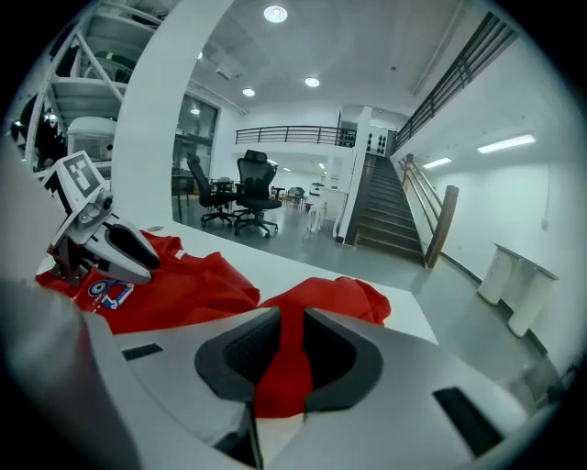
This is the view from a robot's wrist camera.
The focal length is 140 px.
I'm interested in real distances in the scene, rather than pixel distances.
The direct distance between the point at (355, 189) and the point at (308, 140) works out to sixteen feet.
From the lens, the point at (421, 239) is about six feet away.
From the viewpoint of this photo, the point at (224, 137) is seventeen feet away.
